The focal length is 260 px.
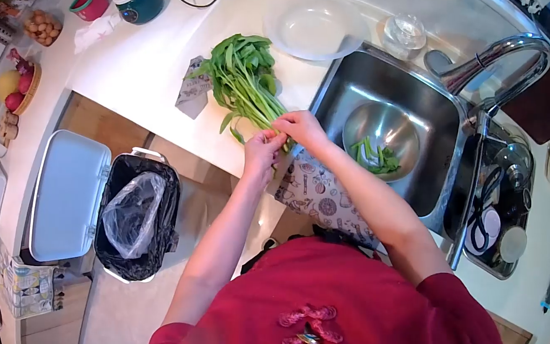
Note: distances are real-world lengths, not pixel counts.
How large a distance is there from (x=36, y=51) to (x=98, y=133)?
2.028 ft

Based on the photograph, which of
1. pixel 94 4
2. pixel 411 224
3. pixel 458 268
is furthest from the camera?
pixel 94 4

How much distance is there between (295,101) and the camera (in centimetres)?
60.1

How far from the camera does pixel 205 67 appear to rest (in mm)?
570

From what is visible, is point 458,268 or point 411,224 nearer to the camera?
point 411,224

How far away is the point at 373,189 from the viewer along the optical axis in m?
0.382

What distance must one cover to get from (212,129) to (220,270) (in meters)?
0.353

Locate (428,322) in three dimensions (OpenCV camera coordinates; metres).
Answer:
(0.137, 0.126, 0.164)

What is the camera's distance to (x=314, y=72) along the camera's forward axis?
0.608m

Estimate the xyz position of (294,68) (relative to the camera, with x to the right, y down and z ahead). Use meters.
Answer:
(0.052, -0.261, 0.611)

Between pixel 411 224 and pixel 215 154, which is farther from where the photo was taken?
pixel 215 154

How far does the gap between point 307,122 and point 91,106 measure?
97.2 cm

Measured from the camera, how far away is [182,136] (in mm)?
605

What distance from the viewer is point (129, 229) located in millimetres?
796

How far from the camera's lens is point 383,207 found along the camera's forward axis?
36.7cm

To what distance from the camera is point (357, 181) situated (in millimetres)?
394

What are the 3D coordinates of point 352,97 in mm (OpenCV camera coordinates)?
(253, -241, 780)

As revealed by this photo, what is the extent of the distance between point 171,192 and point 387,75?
2.501ft

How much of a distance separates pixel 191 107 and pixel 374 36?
0.535 meters

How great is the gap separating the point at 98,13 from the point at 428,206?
1.344 m

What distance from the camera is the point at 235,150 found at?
1.968 ft

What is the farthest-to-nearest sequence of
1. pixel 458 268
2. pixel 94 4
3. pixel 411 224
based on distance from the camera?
pixel 94 4 → pixel 458 268 → pixel 411 224
